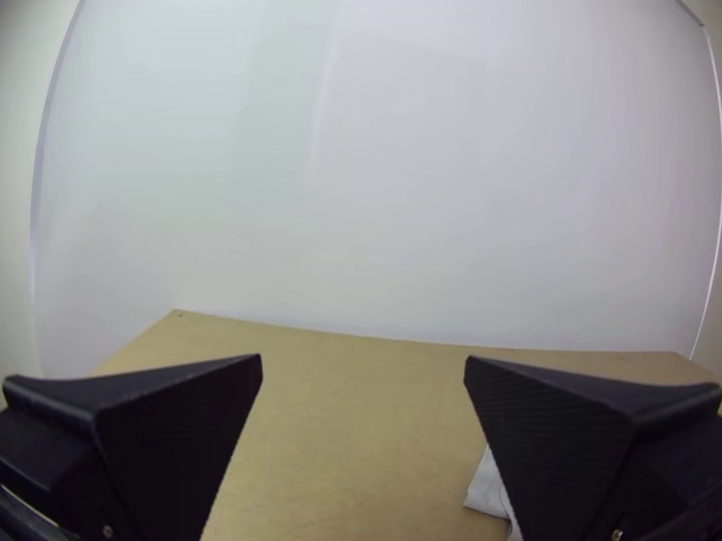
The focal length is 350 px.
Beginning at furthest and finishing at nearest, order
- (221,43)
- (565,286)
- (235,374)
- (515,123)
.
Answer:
(565,286) → (515,123) → (221,43) → (235,374)

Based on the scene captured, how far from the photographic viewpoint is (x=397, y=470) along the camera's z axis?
26.3cm

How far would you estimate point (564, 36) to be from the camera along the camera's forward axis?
475 millimetres

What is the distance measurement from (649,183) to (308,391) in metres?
0.830

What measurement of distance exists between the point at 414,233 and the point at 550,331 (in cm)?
35.2

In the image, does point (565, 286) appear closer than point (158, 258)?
No

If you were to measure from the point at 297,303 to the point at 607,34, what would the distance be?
2.835 feet

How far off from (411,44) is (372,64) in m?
0.078

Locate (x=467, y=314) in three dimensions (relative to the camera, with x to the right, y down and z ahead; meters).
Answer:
(0.191, 0.078, 0.600)

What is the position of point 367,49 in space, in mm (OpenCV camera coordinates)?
(10, -362, 484)

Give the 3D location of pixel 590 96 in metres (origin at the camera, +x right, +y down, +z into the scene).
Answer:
(0.455, -0.350, 0.514)

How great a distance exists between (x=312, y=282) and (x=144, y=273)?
0.302m

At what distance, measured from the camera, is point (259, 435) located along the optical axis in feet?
0.928

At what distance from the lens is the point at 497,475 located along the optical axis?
0.839 feet

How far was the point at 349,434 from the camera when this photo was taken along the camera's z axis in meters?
0.310

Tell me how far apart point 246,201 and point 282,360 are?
25.4 centimetres

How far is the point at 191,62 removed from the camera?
1.525ft

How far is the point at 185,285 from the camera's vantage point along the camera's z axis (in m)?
0.538

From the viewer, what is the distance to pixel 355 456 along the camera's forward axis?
277 mm

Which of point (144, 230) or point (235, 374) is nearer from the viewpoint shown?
point (235, 374)

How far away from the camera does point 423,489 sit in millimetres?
240

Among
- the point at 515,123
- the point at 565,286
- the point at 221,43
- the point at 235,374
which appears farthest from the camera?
the point at 565,286

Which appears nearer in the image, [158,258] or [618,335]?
[158,258]
